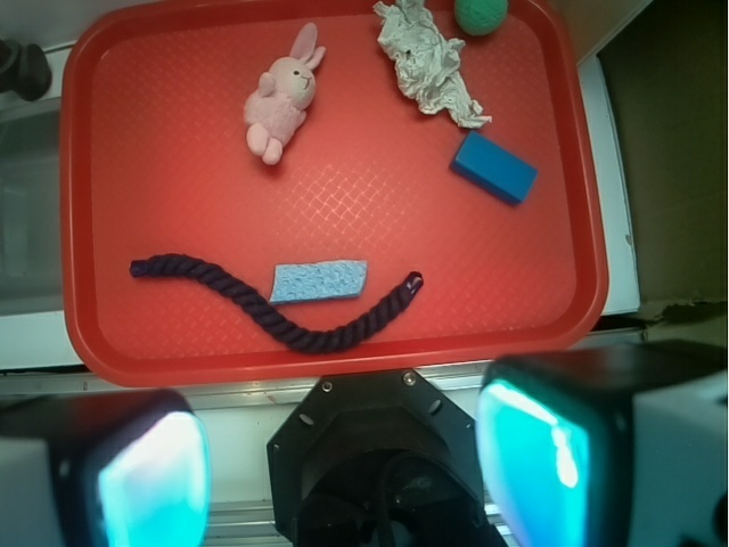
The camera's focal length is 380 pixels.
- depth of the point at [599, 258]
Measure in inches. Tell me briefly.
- Close to 10.9in.
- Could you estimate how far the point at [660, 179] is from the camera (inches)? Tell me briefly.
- Depth: 10.5in.
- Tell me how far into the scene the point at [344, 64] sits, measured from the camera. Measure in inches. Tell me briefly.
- Depth: 11.6in.
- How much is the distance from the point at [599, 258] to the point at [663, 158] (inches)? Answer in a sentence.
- I get 3.5in.
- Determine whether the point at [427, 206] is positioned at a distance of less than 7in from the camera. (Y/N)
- N
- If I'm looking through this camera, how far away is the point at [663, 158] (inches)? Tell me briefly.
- Estimated at 10.3in.
